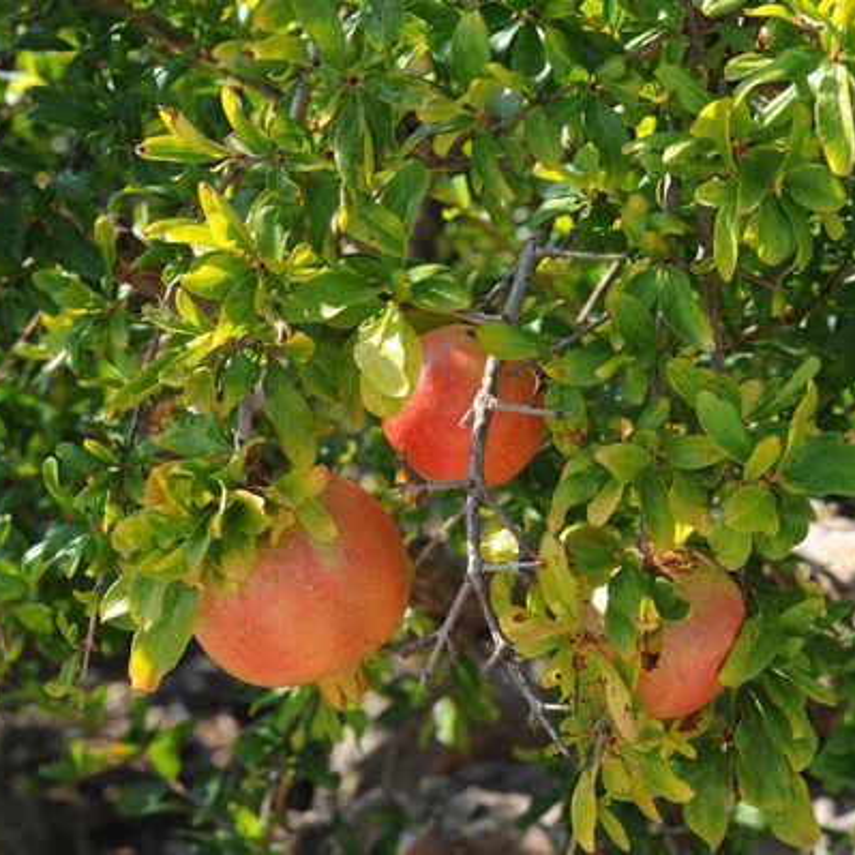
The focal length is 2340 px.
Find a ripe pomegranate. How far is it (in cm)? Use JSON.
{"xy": [313, 601], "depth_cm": 86.3}
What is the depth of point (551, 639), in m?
0.852
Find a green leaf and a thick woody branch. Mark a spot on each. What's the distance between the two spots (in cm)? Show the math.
Green leaf: at (759, 761), depth ≈ 90.3 cm
Thick woody branch: at (485, 500), depth ≈ 81.5 cm
Offset across the image ≈ 14.8 cm
Depth offset = 90.3 - 81.5 = 8.8 cm
Distance = √(offset across the image² + depth offset²) = √(14.8² + 8.8²) = 17.2 cm
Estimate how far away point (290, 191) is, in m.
0.839
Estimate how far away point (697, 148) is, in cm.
82.1
